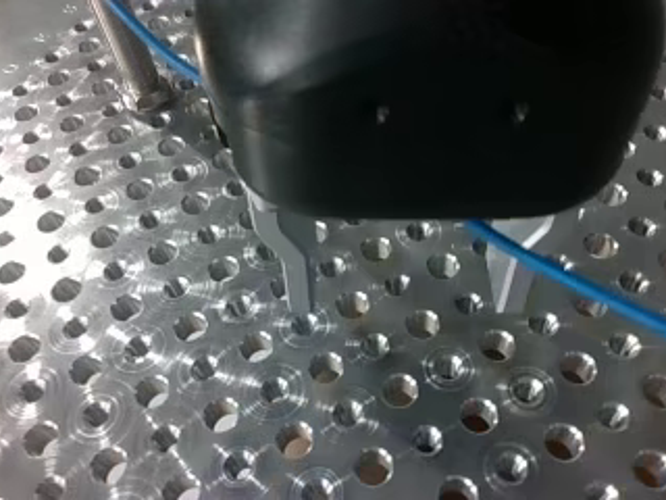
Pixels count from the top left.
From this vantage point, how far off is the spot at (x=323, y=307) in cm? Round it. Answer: 17
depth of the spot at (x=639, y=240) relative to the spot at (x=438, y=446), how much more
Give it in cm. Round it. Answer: 3
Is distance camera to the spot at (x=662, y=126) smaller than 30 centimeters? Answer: Yes.
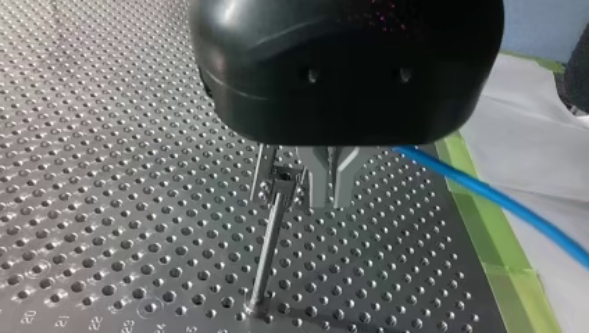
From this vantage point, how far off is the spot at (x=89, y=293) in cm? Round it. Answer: 28
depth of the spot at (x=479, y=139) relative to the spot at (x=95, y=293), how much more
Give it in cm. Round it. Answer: 26
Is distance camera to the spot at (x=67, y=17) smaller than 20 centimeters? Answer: No.
